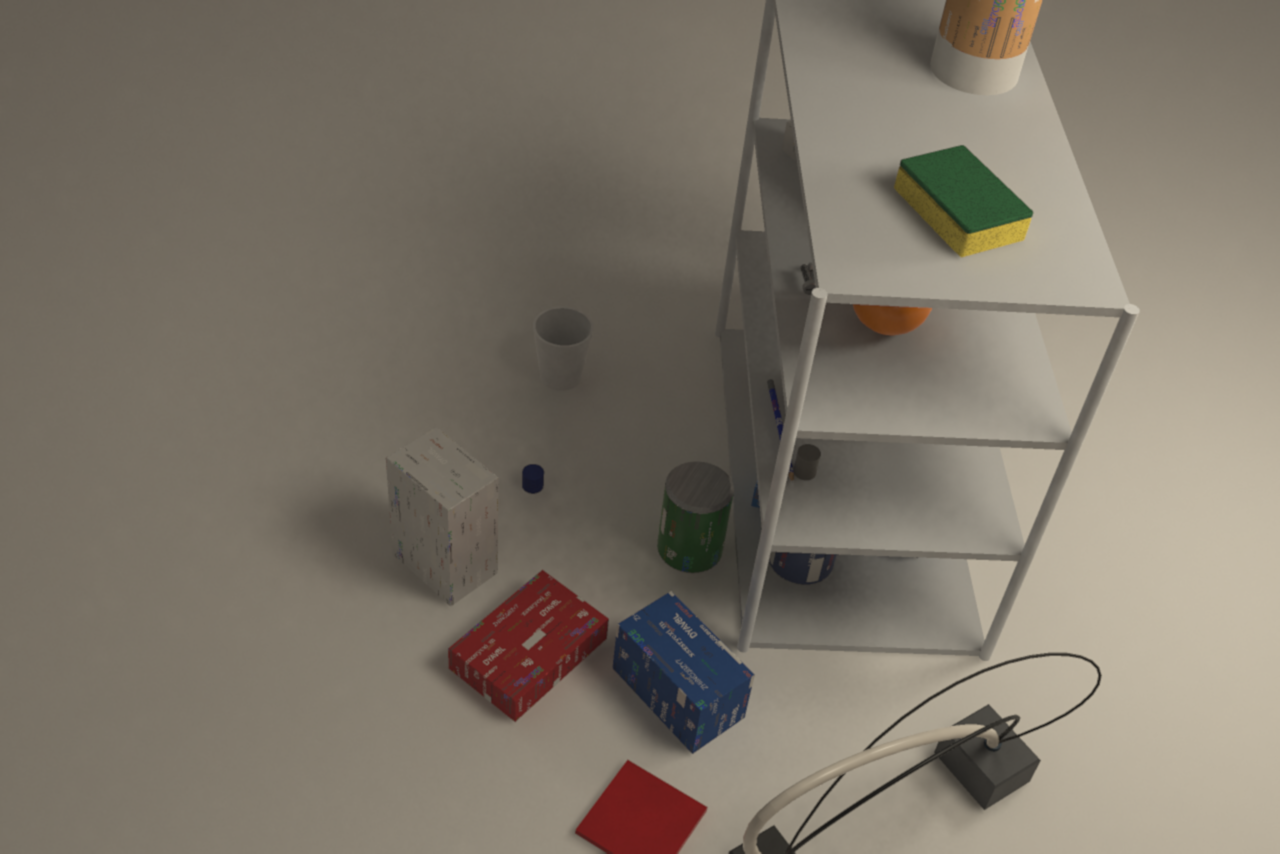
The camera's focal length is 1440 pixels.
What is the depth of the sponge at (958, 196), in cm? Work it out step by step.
True size: about 11.5 cm
Endpoints: (915, 156), (1008, 244)
Apparent size = sqrt((1008 - 915)^2 + (244 - 156)^2) = 128 px
Distance from the camera = focal length * true size / apparent size = 1440 * 11.5 / 128 = 129.4 cm
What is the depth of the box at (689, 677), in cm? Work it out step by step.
True size: about 14.9 cm
Endpoints: (631, 615), (733, 725)
Apparent size = sqrt((733 - 631)^2 + (725 - 615)^2) = 150 px
Distance from the camera = focal length * true size / apparent size = 1440 * 14.9 / 150 = 143.0 cm
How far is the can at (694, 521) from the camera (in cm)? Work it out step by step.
True size: about 12.5 cm
Endpoints: (687, 572), (703, 462)
Apparent size = sqrt((703 - 687)^2 + (572 - 462)^2) = 111 px
Distance from the camera = focal length * true size / apparent size = 1440 * 12.5 / 111 = 162.2 cm
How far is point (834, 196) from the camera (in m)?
1.27
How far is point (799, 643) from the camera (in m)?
1.52
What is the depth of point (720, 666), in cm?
141.2
